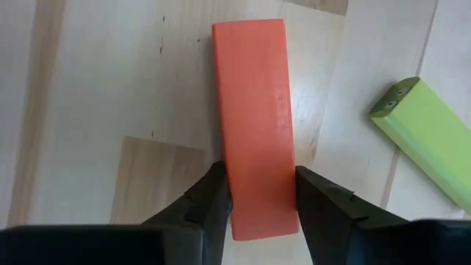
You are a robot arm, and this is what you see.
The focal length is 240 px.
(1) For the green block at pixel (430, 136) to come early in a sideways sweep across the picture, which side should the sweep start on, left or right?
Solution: right
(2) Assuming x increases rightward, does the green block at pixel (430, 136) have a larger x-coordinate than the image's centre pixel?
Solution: yes
